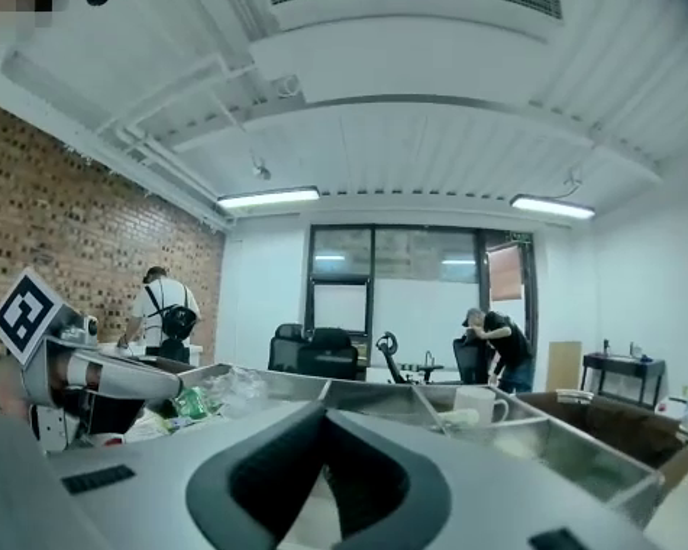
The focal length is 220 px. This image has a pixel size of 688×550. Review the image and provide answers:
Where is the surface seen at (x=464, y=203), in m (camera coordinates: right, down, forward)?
(1.601, -0.964, 2.704)

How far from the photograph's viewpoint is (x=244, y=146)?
1.93 m

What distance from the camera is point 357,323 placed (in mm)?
3033

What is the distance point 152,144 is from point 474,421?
8.172 ft

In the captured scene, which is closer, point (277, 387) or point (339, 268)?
point (277, 387)

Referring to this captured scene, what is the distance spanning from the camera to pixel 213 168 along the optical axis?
2198 mm

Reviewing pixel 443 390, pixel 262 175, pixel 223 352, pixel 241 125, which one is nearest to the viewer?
pixel 443 390

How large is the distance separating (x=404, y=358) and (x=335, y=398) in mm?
2623

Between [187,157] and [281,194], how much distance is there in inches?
47.77

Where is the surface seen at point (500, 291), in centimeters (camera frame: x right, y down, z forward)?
(221.5, 19.6, 276.6)

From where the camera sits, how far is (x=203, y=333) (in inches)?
103.49

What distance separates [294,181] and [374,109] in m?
1.49

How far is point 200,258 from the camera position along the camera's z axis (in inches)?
102.82

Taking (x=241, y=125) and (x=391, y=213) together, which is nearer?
(x=241, y=125)

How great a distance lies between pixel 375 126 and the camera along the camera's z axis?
5.769 ft

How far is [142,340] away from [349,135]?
2911mm

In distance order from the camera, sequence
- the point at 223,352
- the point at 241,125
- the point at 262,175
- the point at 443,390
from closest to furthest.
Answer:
1. the point at 443,390
2. the point at 241,125
3. the point at 262,175
4. the point at 223,352

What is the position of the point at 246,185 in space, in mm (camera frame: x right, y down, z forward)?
(-1259, -1209, 2626)

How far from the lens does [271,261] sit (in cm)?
301.1

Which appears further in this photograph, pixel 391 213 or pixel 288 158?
pixel 391 213

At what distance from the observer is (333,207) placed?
2.92 m

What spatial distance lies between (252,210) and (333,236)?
50.74 inches

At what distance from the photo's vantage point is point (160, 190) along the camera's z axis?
1.80 m
